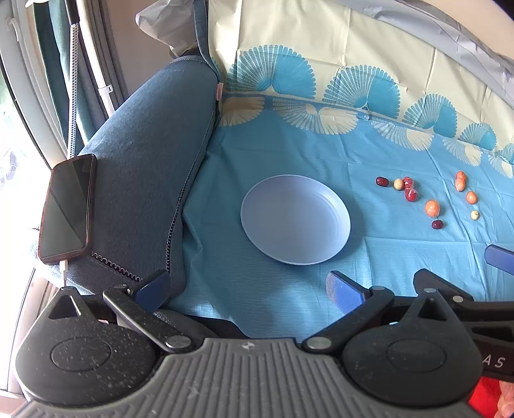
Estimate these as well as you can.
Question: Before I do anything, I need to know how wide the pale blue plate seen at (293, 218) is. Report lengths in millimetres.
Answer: I'd estimate 198 millimetres.

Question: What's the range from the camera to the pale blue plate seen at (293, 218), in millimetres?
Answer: The depth is 433 millimetres.

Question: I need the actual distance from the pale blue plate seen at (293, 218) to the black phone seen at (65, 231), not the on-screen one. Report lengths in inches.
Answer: Straight line: 14.4 inches.

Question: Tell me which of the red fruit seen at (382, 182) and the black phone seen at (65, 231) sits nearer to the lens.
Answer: Should be the black phone.

